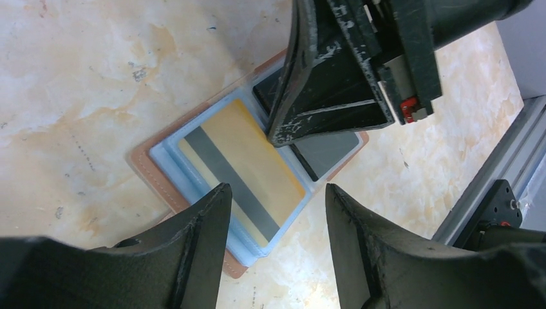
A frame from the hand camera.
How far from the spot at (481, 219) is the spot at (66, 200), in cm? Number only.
39.6

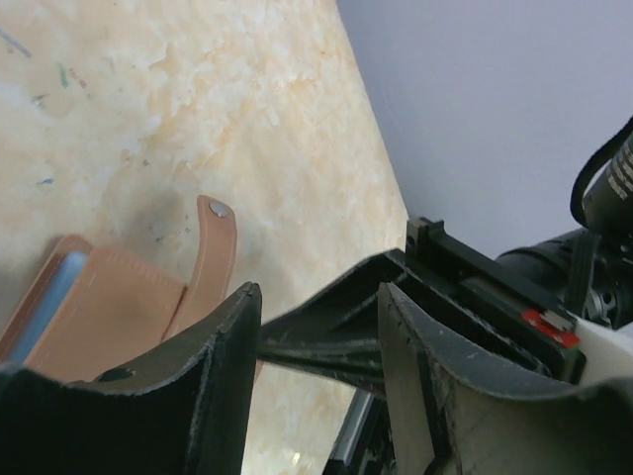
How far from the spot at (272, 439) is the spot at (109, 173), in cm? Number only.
19.5

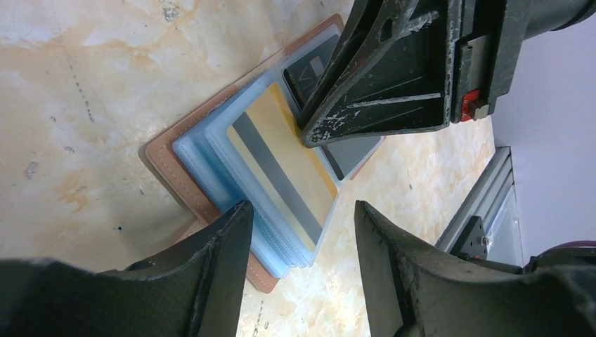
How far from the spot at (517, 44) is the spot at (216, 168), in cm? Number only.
13.7

